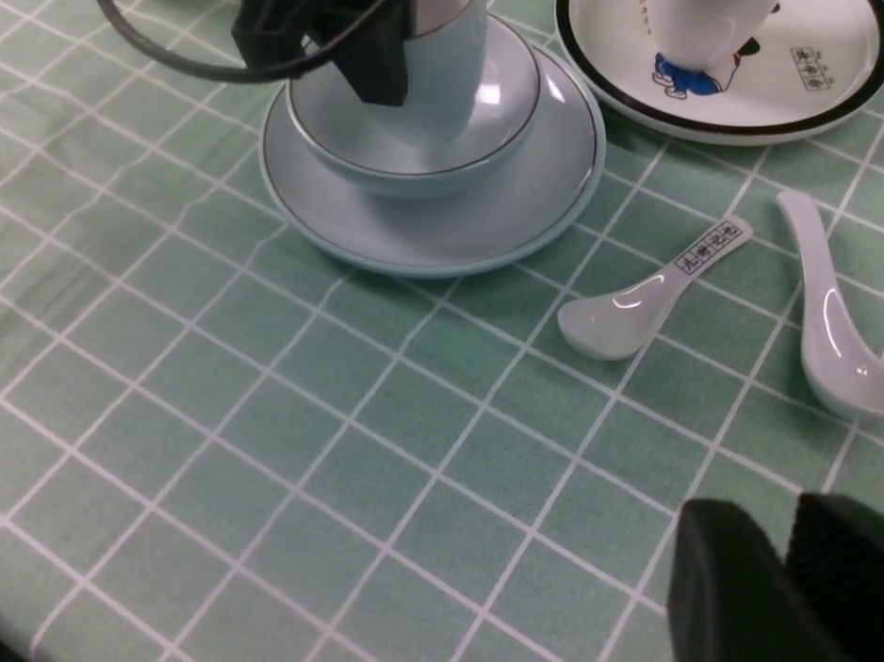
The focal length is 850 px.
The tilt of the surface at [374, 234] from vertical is 73°.
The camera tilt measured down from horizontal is 59°.
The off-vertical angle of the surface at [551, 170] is 73°.
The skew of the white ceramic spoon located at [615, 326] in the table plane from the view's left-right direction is 35°.
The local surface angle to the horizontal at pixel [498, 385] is 0°.
